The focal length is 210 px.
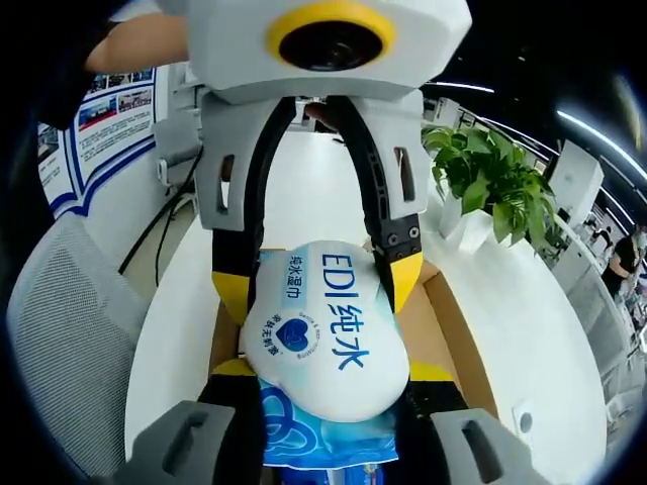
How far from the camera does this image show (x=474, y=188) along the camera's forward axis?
305 millimetres

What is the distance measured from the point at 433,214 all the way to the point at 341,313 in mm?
600

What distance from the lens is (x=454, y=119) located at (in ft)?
14.432

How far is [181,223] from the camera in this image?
155.0 cm

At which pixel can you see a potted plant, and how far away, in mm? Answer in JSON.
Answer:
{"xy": [495, 182], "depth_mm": 322}

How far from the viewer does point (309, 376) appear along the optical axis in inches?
2.94

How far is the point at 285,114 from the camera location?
76 millimetres

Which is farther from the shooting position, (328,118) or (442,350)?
(442,350)

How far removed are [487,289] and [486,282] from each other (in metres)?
0.024

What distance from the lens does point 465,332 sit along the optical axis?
245 mm

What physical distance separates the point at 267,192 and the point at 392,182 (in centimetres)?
51.1

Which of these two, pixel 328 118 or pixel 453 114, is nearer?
pixel 328 118

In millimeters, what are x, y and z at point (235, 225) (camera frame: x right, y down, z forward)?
(-44, -15, 88)

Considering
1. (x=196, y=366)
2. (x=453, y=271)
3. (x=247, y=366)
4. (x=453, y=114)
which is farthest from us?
(x=453, y=114)

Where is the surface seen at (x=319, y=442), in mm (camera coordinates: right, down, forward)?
(-6, 73, 62)

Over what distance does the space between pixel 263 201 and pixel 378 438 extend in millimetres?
120

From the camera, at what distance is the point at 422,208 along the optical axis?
0.097m

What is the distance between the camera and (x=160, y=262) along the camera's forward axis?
1210 millimetres

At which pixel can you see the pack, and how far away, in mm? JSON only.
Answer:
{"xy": [324, 328], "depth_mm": 90}
